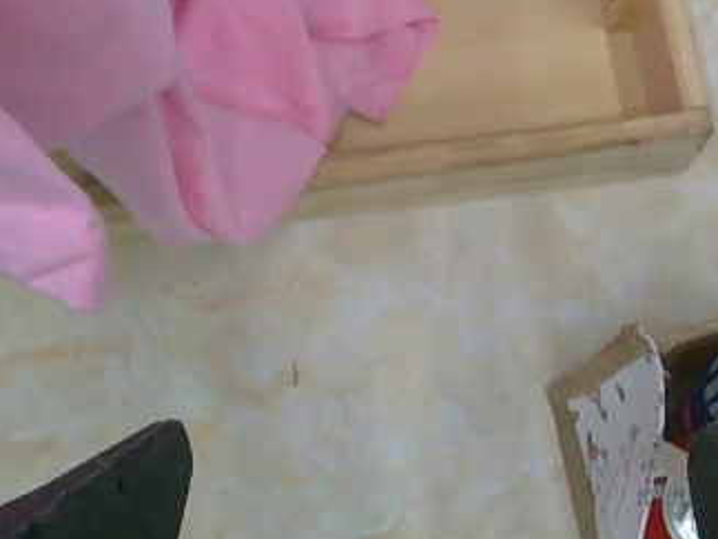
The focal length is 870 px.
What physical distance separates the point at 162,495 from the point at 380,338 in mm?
353

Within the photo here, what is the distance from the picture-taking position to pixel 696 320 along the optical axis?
18.96 inches

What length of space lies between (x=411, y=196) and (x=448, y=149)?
0.043 meters

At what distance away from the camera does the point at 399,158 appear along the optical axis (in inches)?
18.32

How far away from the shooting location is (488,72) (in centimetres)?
53.1

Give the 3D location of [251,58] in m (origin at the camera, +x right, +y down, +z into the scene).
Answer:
(-0.056, -0.112, 0.479)

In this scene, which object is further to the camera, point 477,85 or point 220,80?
point 477,85

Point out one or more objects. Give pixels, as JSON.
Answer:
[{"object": "bag", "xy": [614, 466]}, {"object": "red can", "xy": [679, 526]}]

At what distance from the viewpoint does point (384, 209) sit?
0.510 m

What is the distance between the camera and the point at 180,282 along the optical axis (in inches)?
19.92

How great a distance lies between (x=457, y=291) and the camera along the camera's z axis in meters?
0.495

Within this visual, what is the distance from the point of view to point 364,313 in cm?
49.4

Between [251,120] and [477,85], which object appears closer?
[251,120]

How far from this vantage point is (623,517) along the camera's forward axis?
328mm

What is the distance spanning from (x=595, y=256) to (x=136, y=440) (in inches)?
15.77

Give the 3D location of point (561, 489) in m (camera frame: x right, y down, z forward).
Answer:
(0.110, 0.119, 0.456)

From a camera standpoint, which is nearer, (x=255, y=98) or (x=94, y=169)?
(x=94, y=169)

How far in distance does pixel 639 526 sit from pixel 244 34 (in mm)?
323
